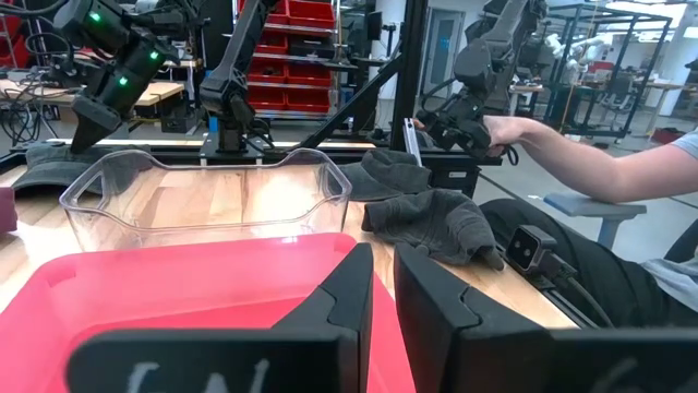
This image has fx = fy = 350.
Query: How far ahead along the tool axis is the grey hat near (434,219) from the TCP? (in meters)
Result: 0.351 metres.
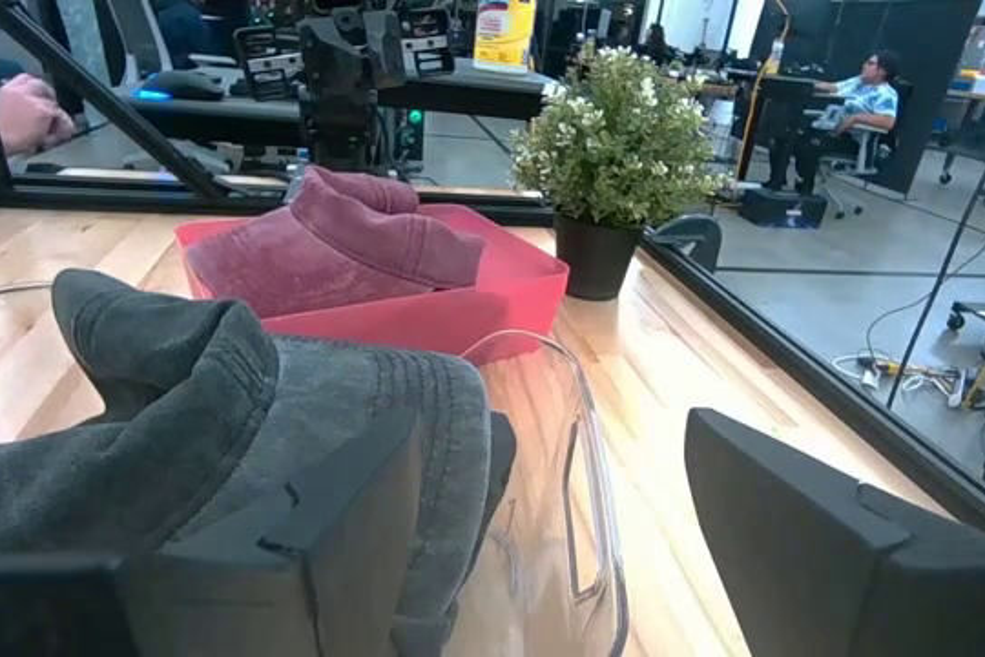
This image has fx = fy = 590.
Query: How far ahead along the tool axis is the pink bin near (442,320) from the TCP? (in meters)
Result: 0.283 metres.
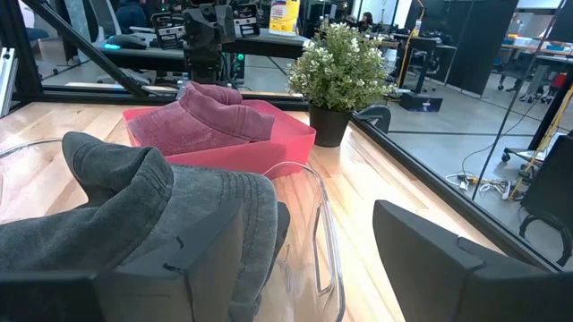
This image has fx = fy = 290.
Query: How far ahead along the tool axis is the pink bin near (249,157) from the TCP? (in meters)
Result: 0.280 metres.
